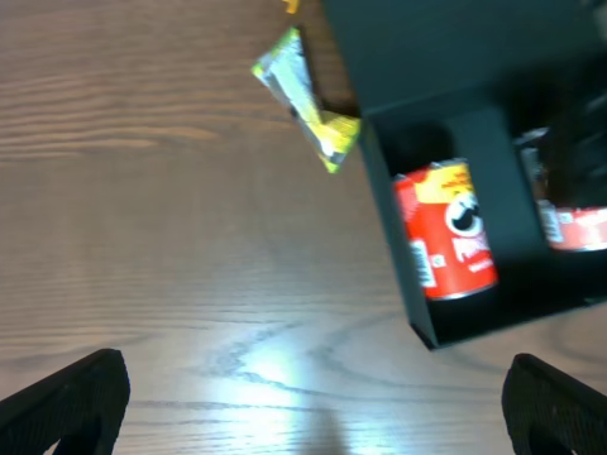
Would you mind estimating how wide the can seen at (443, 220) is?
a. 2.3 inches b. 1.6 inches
a
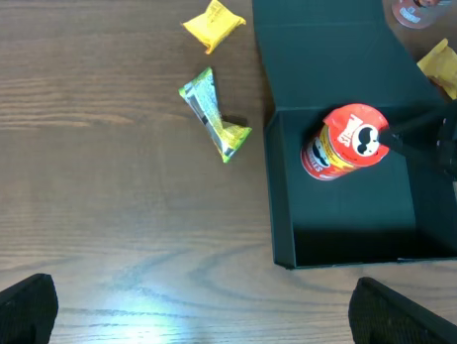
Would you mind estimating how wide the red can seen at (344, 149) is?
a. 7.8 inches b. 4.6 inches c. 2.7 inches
c
